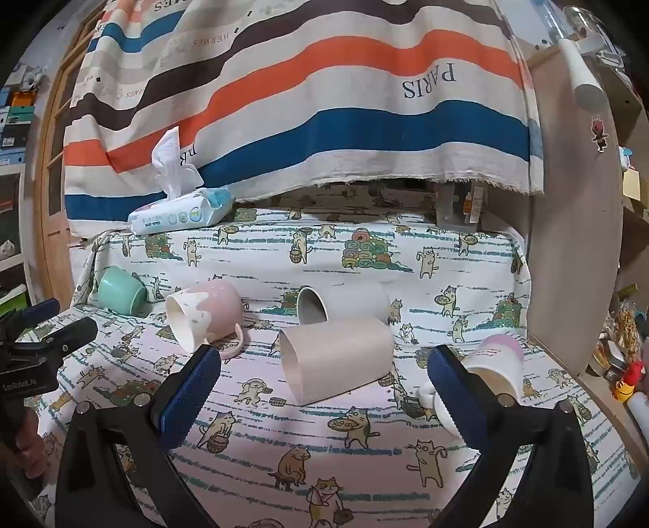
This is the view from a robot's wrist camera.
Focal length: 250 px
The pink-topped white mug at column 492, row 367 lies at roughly 14.9 cm from the camera.
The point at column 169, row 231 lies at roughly 39.6 cm from the camera.
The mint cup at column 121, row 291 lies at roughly 37.3 cm from the camera.
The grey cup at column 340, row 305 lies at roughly 32.1 cm from the camera.
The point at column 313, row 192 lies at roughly 51.2 cm from the camera.
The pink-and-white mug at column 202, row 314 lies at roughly 27.8 cm from the camera.
